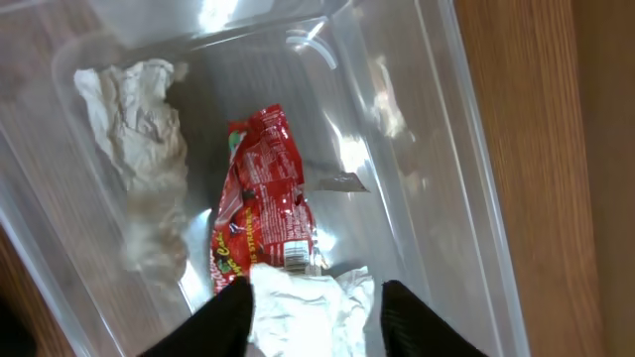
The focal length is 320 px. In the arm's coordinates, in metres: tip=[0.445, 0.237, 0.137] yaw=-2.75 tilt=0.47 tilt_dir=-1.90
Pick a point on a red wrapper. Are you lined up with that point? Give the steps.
Red wrapper: pixel (264, 198)
Spot straight below the gripper: (259, 213)
Gap right in the picture ~ 0.004 m
Gap up in the picture ~ 0.009 m
Picture right, in the arm's axes = (cos(yaw), sin(yaw)) = (cos(-2.75), sin(-2.75)) = (-0.924, -0.382)
Picture up, in the arm's axes = (-sin(yaw), cos(yaw)) = (0.382, -0.924)
Move = gap right * picture right + gap up * picture up = 0.004 * (-0.924, -0.382) + 0.009 * (0.382, -0.924) = (0.000, -0.010) m
Target = tip + move = (0.445, 0.237) + (0.000, -0.010) = (0.445, 0.227) m
Distance to move = sqrt(0.000**2 + (-0.010)**2) = 0.010 m
Lined up (within 0.02 m)? 0.010 < 0.02, so yes
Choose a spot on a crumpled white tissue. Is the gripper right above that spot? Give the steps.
Crumpled white tissue: pixel (309, 303)
Spot straight below the gripper: (259, 213)
Gap right in the picture ~ 0.029 m
Gap up in the picture ~ -0.058 m
Picture right, in the arm's axes = (cos(yaw), sin(yaw)) = (cos(-2.75), sin(-2.75)) = (-0.924, -0.382)
Picture up, in the arm's axes = (-sin(yaw), cos(yaw)) = (0.382, -0.924)
Move = gap right * picture right + gap up * picture up = 0.029 * (-0.924, -0.382) + (-0.058) * (0.382, -0.924) = (-0.049, 0.043) m
Target = tip + move = (0.445, 0.237) + (-0.049, 0.043) = (0.396, 0.280) m
Distance to move = sqrt((-0.049)**2 + 0.043**2) = 0.065 m
Lined up (within 0.02 m)? 0.065 >= 0.02, so no
